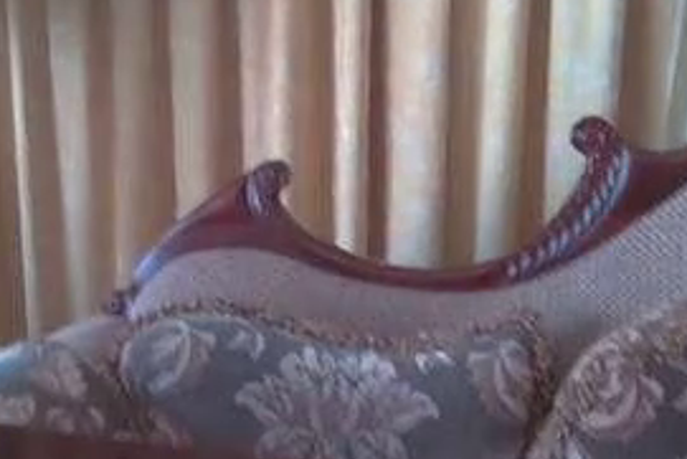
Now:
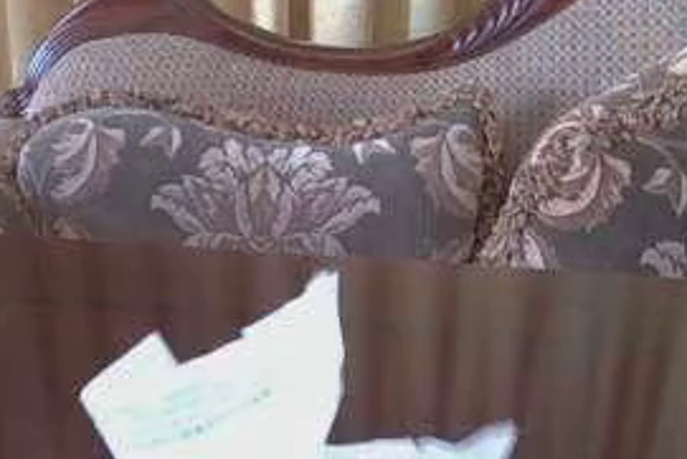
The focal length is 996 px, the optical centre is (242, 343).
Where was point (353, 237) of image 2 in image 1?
[413, 436]
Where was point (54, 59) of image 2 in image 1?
[157, 267]
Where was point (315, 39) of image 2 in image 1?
[388, 255]
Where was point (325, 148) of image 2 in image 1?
[391, 357]
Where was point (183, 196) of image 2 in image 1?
[264, 393]
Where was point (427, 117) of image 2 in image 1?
[483, 335]
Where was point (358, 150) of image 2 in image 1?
[421, 361]
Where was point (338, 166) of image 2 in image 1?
[402, 373]
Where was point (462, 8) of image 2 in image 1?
[522, 233]
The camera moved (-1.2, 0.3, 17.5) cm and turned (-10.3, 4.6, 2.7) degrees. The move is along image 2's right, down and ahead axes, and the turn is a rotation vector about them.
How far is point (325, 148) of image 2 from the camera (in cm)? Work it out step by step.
Same point in image 1: (391, 357)
Lens distortion: small
Corrected for the turn = (391, 357) rotated by (10.3, -4.6, -2.7) degrees = (308, 172)
Shift in y = 172 - 148 = 24 px
Pixels from centre = 172 - 343 = -171 px
Depth = (focal length * move down - pixels from centre * move ahead) / shift = (996 * 0.3 - (-171) * 17.5) / 24 = (298.8 - (-2992.5)) / 24 = 3291.3 / 24 = 137.1 cm
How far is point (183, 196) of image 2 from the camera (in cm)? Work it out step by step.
Same point in image 1: (264, 393)
Lens distortion: small
Corrected for the turn = (264, 393) rotated by (10.3, -4.6, -2.7) degrees = (182, 214)
Shift in y = 214 - 196 = 18 px
Pixels from centre = 214 - 343 = -129 px
Depth = (focal length * move down - pixels from centre * move ahead) / shift = (996 * 0.3 - (-129) * 17.5) / 18 = (298.8 - (-2257.5)) / 18 = 2556.3 / 18 = 142.0 cm
